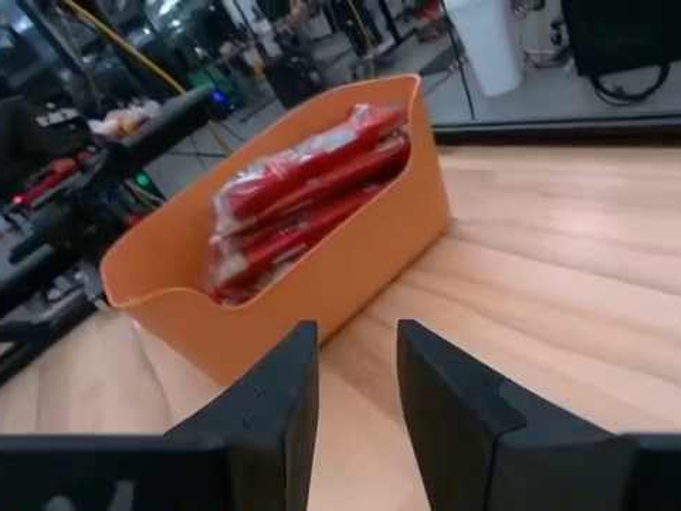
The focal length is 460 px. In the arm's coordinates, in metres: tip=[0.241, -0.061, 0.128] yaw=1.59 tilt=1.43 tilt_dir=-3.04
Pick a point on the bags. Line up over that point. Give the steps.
Bags: pixel (309, 200)
Spot straight below the gripper: below the picture
Gap right in the picture ≈ -0.048 m
Gap up in the picture ≈ 0.237 m
Picture right, in the arm's axes = (cos(yaw), sin(yaw)) = (cos(1.59), sin(1.59)) = (-0.019, 1.000)
Picture up, in the arm's axes = (-sin(yaw), cos(yaw)) = (-1.000, -0.019)
Move = gap right × picture right + gap up × picture up = -0.048 × (-0.019, 1.000) + 0.237 × (-1.000, -0.019) = (-0.236, -0.053) m
Goal = tip + move = (0.241, -0.061) + (-0.236, -0.053) = (0.005, -0.114) m
Distance to move = √((-0.236)² + (-0.053)²) = 0.242 m
Lined up to begin with (within 0.02 m)? 0.242 ≥ 0.02, so no
